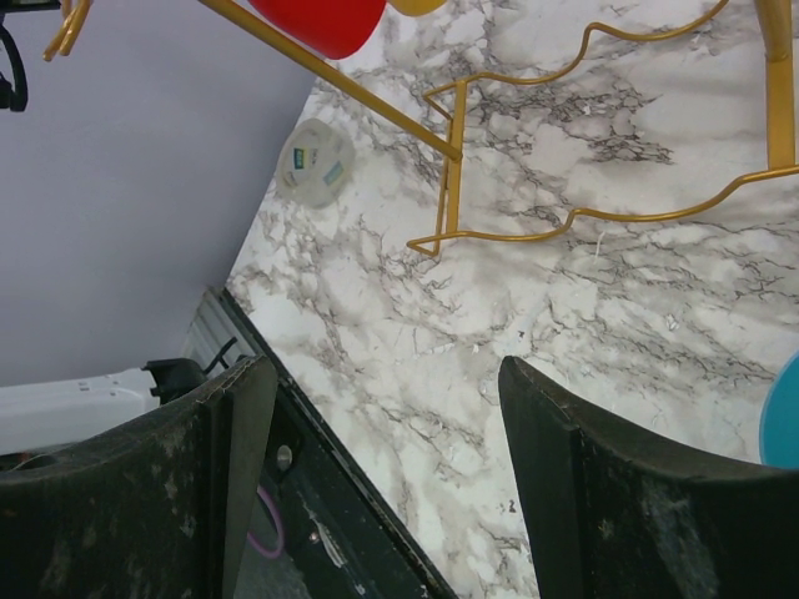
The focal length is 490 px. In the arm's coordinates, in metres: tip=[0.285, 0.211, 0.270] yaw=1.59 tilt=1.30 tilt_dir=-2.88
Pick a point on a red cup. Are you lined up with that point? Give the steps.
Red cup: at (331, 25)
Going straight down, the gripper lands at: (651, 421)
Offset right in the image: about -0.095 m
Offset up in the image: about 0.255 m
Image right, in the arm's axes = (cos(yaw), sin(yaw)) = (cos(1.59), sin(1.59)) = (-0.019, 1.000)
Image up, in the arm's axes = (-sin(yaw), cos(yaw)) = (-1.000, -0.019)
Move = offset right * image right + offset up * image up = -0.095 * (-0.019, 1.000) + 0.255 * (-1.000, -0.019) = (-0.253, -0.100) m
New position = tip + move = (0.285, 0.211) + (-0.253, -0.100) = (0.032, 0.111) m
Distance to move = sqrt((-0.253)^2 + (-0.100)^2) = 0.272 m
Lined up (within 0.02 m)? 0.272 >= 0.02, so no
